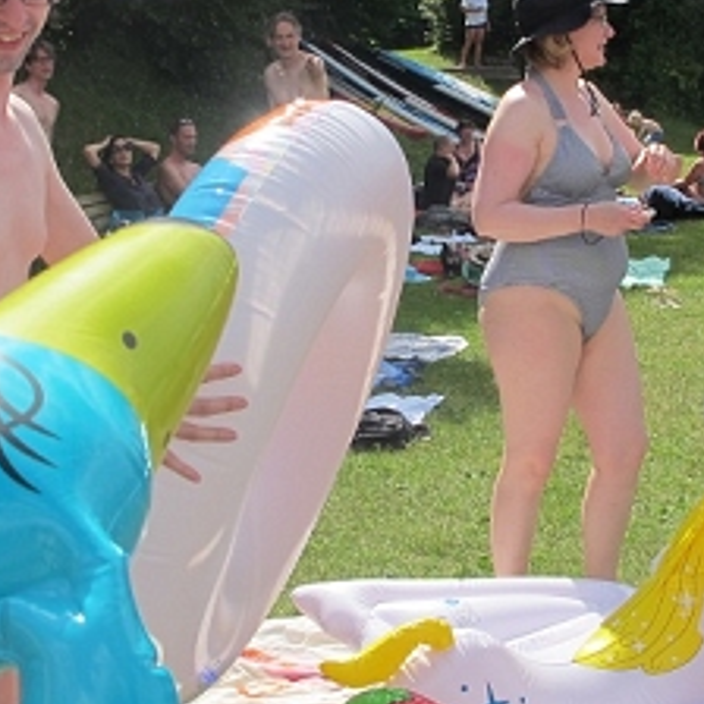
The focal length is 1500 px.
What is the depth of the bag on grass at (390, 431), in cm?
671.1
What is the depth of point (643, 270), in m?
11.164
